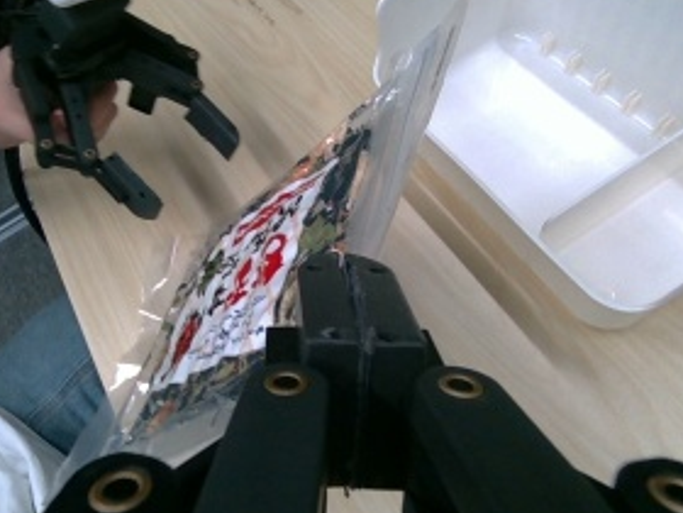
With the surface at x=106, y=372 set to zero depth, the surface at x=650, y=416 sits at -5.1 centimetres.
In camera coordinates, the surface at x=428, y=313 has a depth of 33.2 centimetres.
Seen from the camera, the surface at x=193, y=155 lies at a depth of 42.0 centimetres.
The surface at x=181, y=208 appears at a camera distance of 39.8 centimetres.
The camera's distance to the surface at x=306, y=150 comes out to 40.2 centimetres.
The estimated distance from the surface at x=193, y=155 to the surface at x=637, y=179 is 30.6 centimetres.
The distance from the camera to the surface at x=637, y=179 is 31.0 centimetres.
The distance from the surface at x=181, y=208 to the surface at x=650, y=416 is 32.4 centimetres.
